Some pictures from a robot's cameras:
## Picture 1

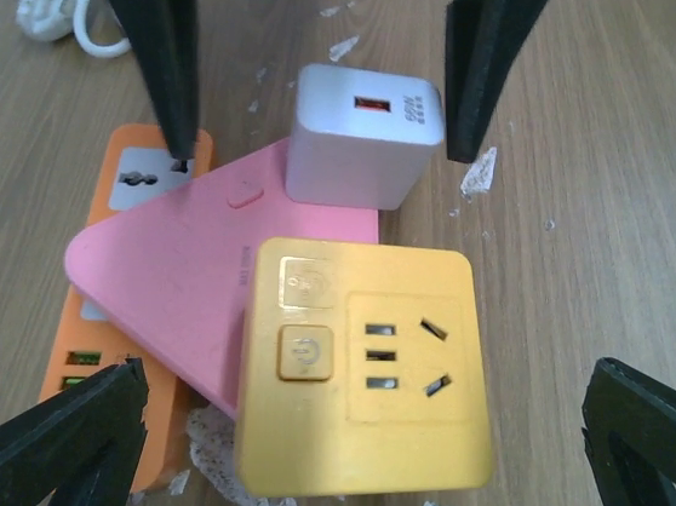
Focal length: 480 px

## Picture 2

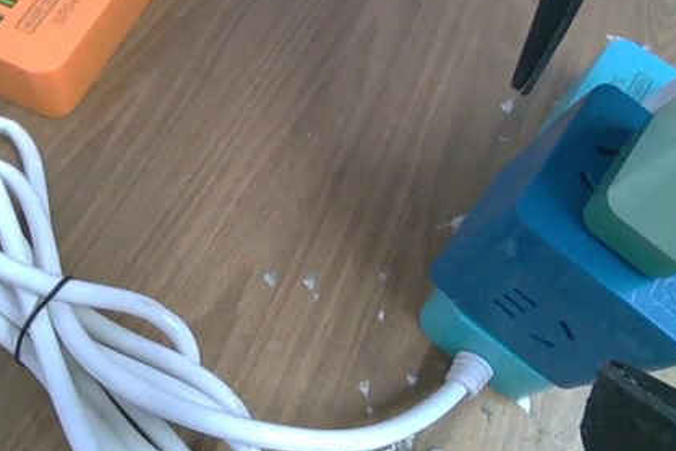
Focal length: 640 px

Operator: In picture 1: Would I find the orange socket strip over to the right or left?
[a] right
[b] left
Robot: b
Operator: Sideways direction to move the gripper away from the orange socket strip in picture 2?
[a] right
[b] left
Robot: a
